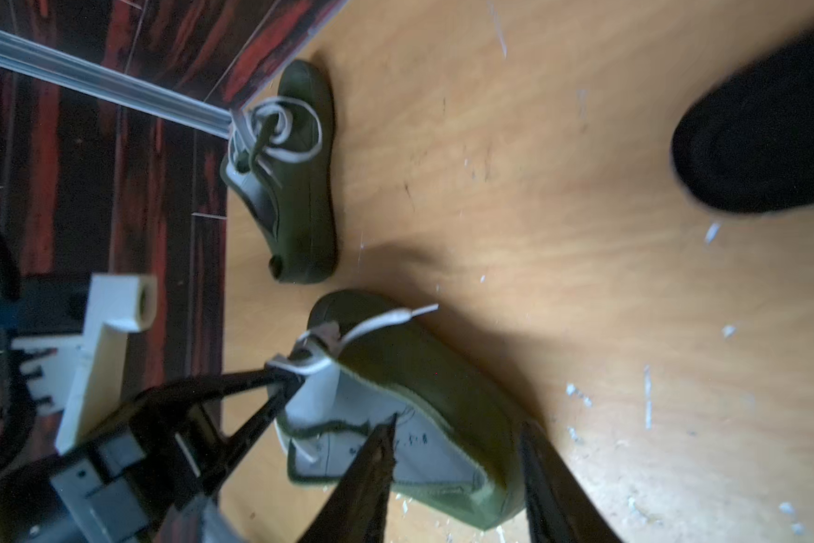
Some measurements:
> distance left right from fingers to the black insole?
0.145m to the right
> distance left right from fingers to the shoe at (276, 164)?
0.180m to the left
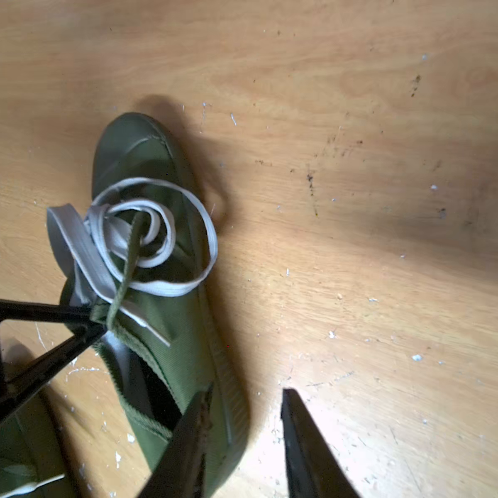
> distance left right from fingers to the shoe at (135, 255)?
0.058m to the left
